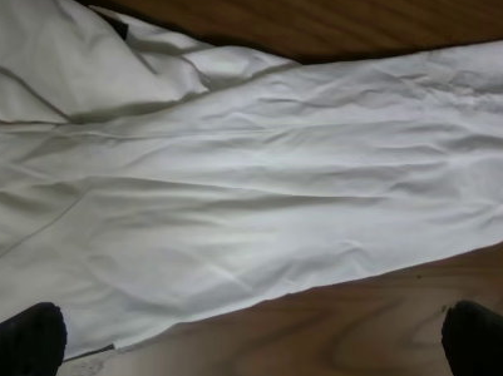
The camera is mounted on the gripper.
Relative to the end effector, the cloth at [227, 204] falls on the left.
The remaining forward travel before the fingers are even with the cloth at [227, 204] is 16.9 centimetres.
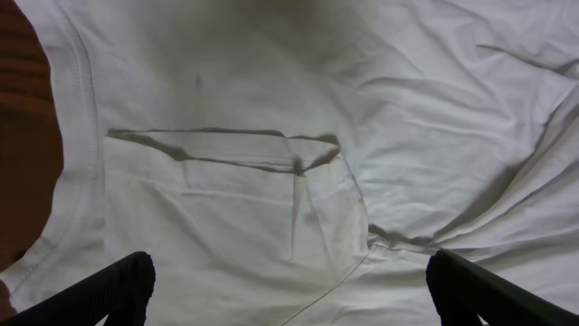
Relative to the end effector, the chest pocket at [316, 199] falls on the right.
The remaining forward travel before the fingers are even with the chest pocket at [316, 199] is 11.5 centimetres.
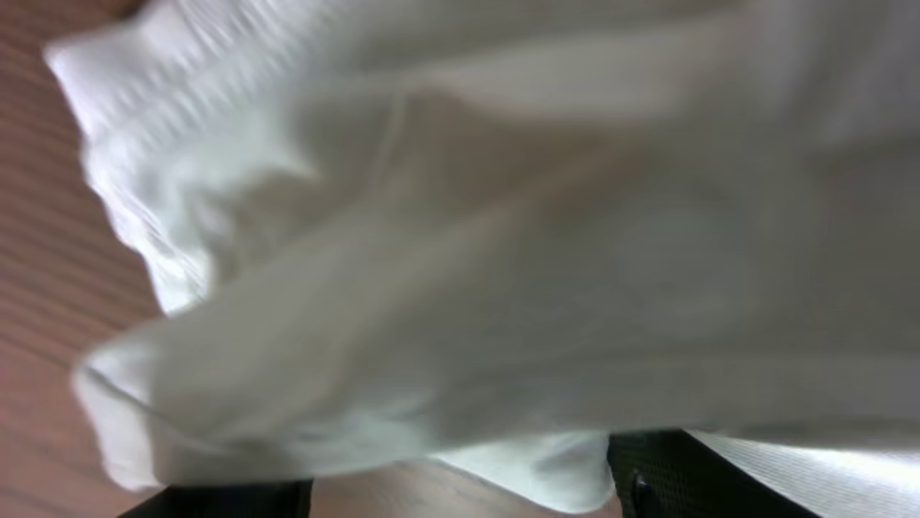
The remaining forward travel before the fingers are even with the blurred white cloth at [502, 216] is 0.7 centimetres.
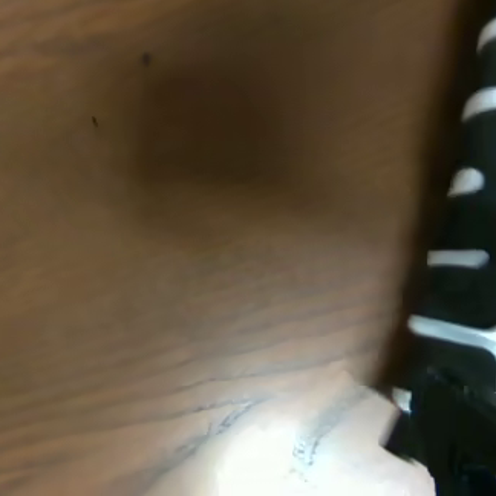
The remaining forward travel before the fingers are even with the clothes at [473, 236] is 10.4 centimetres.
